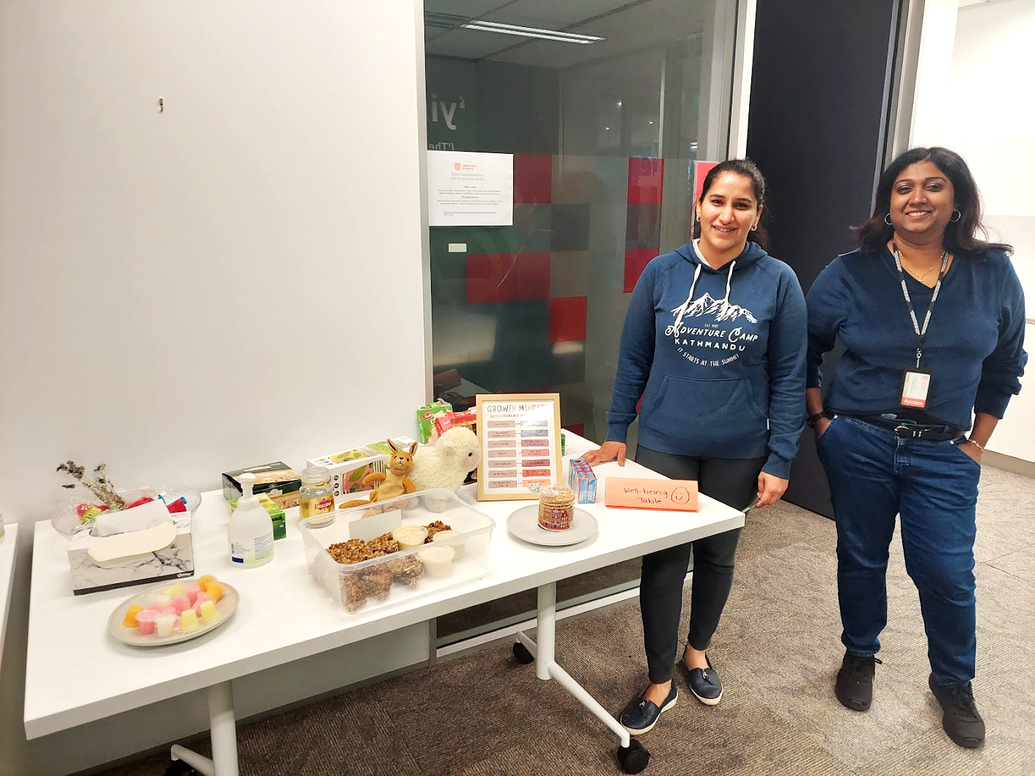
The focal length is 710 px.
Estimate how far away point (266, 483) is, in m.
1.73
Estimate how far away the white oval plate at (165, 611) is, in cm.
122.5
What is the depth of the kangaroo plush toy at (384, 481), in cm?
167.4
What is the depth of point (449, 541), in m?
1.44
